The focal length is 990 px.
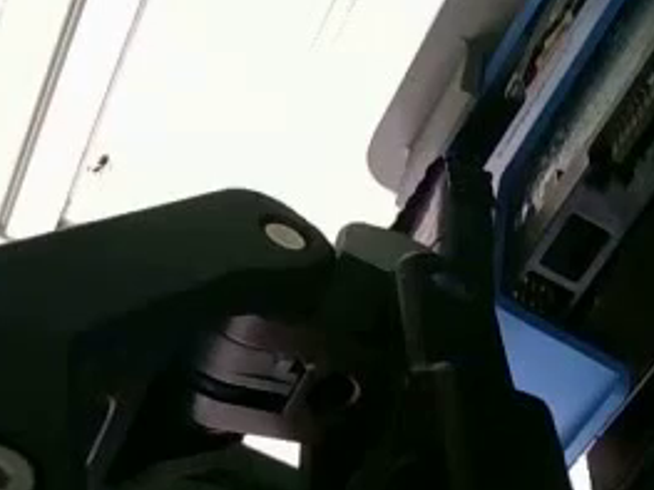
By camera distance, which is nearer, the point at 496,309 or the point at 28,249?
the point at 28,249

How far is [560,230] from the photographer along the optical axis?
11.6 centimetres

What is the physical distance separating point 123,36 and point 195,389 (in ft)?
0.626

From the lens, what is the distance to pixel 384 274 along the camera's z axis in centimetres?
11.8

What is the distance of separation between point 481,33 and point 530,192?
0.430 feet

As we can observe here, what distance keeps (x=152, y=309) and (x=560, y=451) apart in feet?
0.128

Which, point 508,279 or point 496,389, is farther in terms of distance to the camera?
point 508,279

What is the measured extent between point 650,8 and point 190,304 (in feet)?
0.232

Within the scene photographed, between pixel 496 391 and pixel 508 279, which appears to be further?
pixel 508 279

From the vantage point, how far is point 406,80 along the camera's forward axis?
0.875 ft

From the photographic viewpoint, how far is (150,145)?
29.5 centimetres

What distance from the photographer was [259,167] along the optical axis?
0.292m

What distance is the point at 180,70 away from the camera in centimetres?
28.3

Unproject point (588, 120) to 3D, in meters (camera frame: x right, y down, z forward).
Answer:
(0.033, -0.016, 0.125)

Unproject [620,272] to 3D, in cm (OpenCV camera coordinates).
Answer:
(3.5, 0.3, 11.5)

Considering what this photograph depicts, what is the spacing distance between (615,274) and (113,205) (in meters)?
0.213

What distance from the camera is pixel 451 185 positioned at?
14.0 cm

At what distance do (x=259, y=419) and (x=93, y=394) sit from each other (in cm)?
3.0

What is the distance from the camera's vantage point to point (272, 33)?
273 mm

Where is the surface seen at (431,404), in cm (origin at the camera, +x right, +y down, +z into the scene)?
(1.0, 1.5, 9.0)

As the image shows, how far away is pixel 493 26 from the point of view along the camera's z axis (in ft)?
0.832
